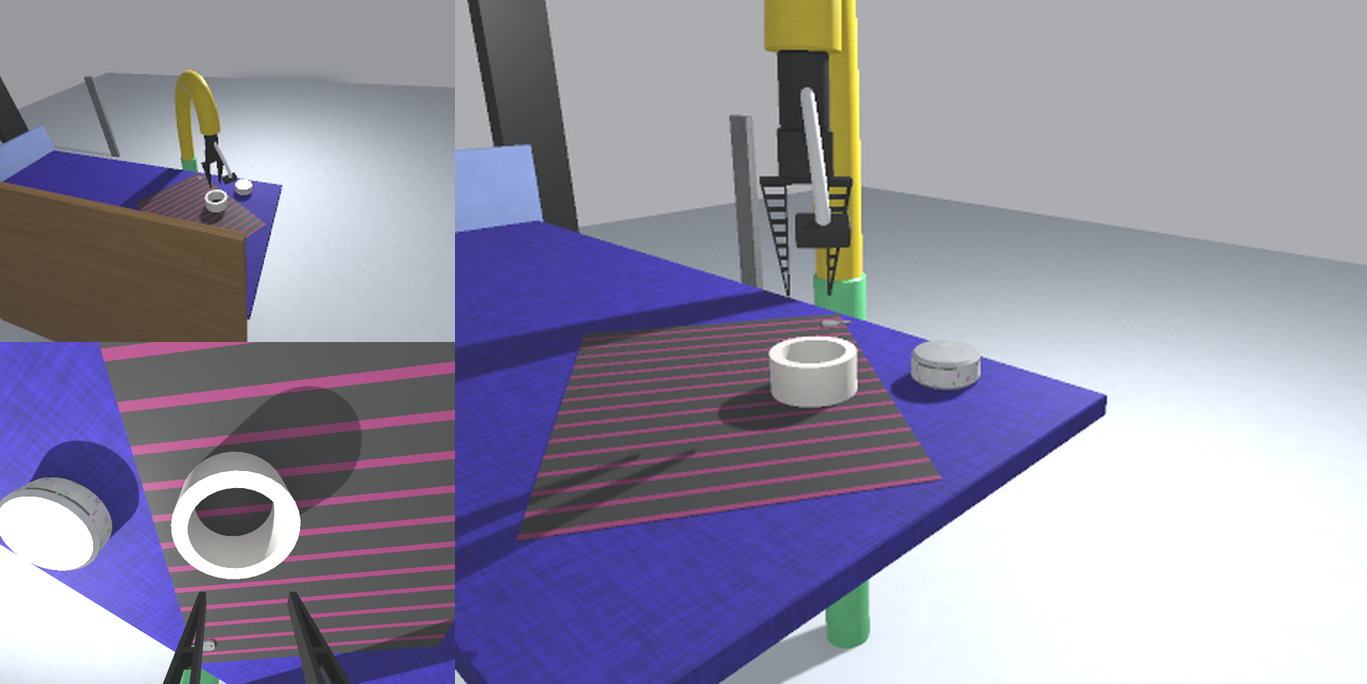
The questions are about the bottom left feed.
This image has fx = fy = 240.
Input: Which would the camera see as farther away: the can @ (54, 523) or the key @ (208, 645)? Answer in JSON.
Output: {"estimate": "key"}
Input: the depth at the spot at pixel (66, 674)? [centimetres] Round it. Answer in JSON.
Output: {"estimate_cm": 177}
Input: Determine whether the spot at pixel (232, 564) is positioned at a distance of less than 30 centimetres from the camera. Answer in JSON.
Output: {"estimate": true}
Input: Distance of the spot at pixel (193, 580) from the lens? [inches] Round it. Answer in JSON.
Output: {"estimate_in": 11}
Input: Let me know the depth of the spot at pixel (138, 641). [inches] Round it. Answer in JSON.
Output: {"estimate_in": 62}
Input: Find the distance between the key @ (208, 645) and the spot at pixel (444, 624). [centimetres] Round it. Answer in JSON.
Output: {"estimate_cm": 33}
